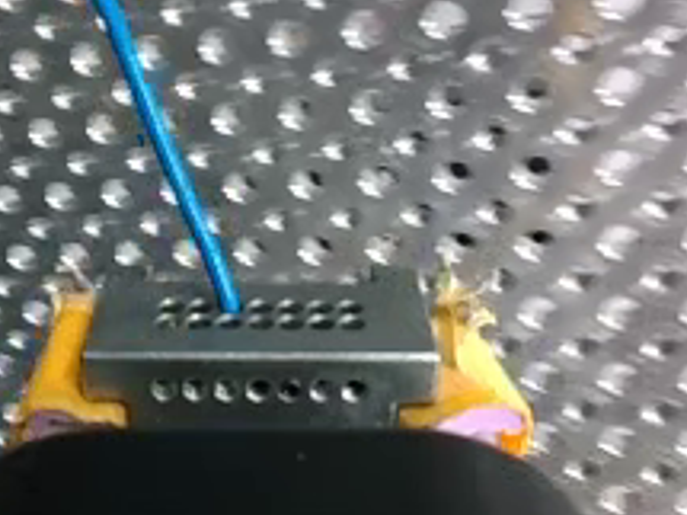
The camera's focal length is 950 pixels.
1. Could you check which is nearer to the camera, the grey connector at (260,331) or the surface at (238,449)?
surface at (238,449)
2. Could you check which is nearer to the camera, the surface at (52,388) or the surface at (317,23)?
surface at (52,388)
3. Could you check which is nearer to the camera, the surface at (522,52) or the surface at (254,401)?
surface at (254,401)
4. At what distance from the camera does the surface at (413,254) appear? Answer in inches.
10.3
